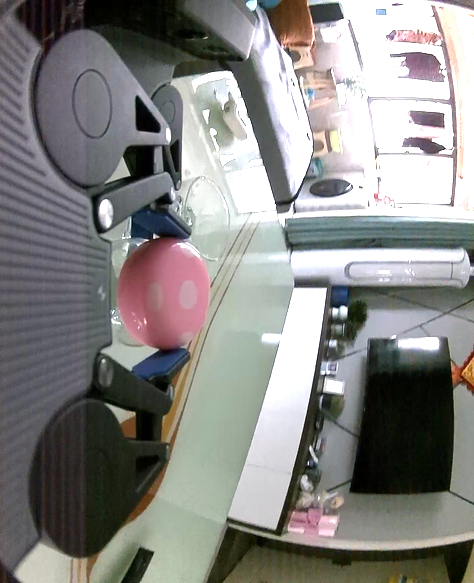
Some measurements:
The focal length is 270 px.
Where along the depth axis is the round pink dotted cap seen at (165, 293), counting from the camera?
about 0.11m
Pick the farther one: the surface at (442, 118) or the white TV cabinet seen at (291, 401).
the surface at (442, 118)
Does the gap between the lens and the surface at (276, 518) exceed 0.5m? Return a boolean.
true
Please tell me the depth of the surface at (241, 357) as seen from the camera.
about 0.58m
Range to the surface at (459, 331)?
about 2.04m
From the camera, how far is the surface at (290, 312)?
about 2.22m
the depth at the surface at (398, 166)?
about 2.78m
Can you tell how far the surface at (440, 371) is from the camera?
about 1.73m
